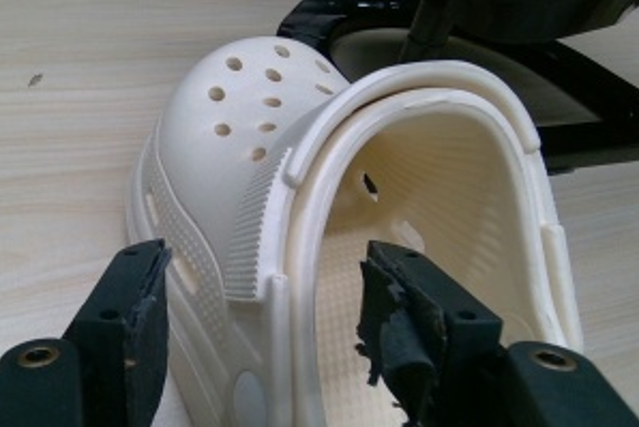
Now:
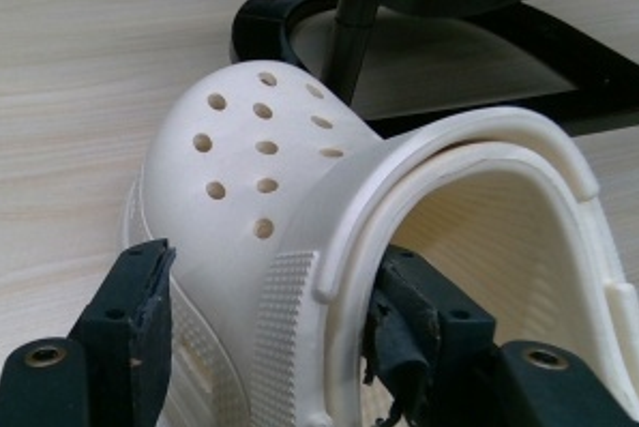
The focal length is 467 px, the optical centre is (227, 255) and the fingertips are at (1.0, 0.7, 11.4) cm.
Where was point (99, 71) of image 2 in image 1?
[148, 73]
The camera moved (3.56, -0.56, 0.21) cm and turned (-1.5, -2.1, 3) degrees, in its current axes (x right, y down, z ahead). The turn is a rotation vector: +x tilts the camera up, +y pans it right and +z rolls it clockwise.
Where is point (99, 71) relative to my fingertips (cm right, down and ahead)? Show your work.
Match in image 1: (148, 73)
Lens distortion: small
Without the rotation = (148, 73) rotated by (1.5, 2.1, -3) degrees = (155, 64)
Parallax in x = 155 − 99 = 56 px
Pixels from centre = 155 − 227 = -72 px
Depth = (focal length × move right − pixels from centre × move ahead) / parallax = (467 × 3.56 − (-72) × 0.21) / 56 = (1662.52 − (-15.12)) / 56 = 1677.64 / 56 = 30.0 cm
Right of the camera = (x − centre x) × depth / focal length = (99 − 227) × 30.0 / 467 = -8.2 cm
Down from the camera = (y − centre y) × depth / focal length = (71 − 255) × 30.0 / 467 = -11.8 cm
Offset = (right, down, depth) − fingertips = (-8.2, -11.8, 30.0) − (1.0, 0.7, 11.4) = (-9.2, -12.5, 18.6) cm
Between the fingers? no
